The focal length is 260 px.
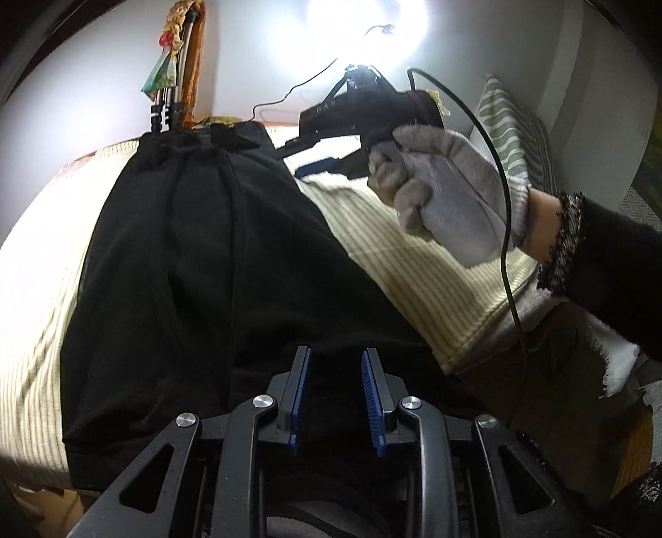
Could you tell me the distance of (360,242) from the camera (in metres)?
0.226

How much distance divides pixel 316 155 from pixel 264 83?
0.981 ft

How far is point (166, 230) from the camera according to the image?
0.177 m

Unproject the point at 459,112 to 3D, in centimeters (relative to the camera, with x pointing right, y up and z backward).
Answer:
(44.9, 55.8, -69.3)

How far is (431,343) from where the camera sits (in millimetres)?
171

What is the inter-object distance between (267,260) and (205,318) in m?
0.061

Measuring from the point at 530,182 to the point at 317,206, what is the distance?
78.7 centimetres

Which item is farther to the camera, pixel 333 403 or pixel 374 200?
pixel 374 200

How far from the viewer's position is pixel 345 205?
0.273 metres

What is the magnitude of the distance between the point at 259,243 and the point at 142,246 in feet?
0.314

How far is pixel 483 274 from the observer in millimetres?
232

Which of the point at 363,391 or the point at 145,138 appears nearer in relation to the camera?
the point at 363,391

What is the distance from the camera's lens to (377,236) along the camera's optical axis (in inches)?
9.42

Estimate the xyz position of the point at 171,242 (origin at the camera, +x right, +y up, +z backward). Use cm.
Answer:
(-12.2, 2.2, -16.8)

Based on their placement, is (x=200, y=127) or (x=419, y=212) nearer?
(x=419, y=212)

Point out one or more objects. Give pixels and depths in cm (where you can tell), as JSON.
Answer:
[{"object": "striped bed cover", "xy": [407, 269], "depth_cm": 21.3}, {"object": "ring light", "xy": [364, 36]}, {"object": "striped pillow", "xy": [509, 136], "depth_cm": 62.1}, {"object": "folded tripod", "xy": [170, 99], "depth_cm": 36.8}, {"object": "long black garment", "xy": [198, 264], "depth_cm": 15.9}]

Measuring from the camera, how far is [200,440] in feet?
0.191

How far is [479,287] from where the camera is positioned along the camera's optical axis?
0.214 metres
